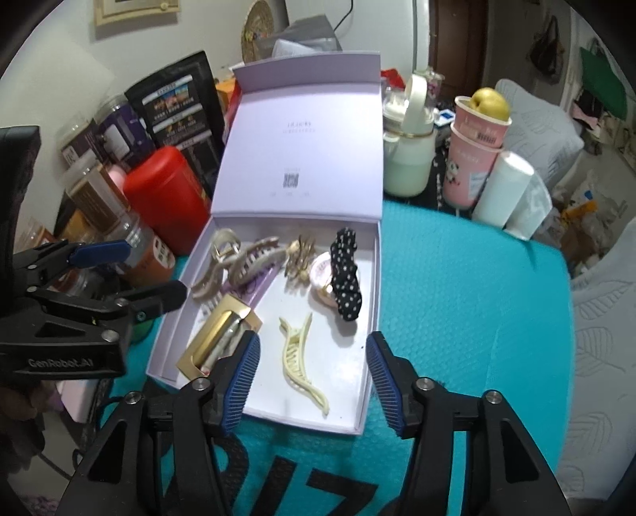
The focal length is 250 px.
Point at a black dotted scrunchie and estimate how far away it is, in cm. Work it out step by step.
Pixel: (345, 285)
Opposite edges: (332, 275), (356, 273)
Span in the image = sqrt((356 - 332)^2 + (275 - 273)^2) = 24 px
Physical span ≈ 2.4 cm
Depth = focal length * physical span / span in the image = 250 * 2.4 / 24 = 25.0 cm
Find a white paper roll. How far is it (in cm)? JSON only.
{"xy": [511, 174], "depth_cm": 23.0}
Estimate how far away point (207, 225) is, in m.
0.30
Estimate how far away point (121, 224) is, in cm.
23.7
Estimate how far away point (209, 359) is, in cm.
21.9
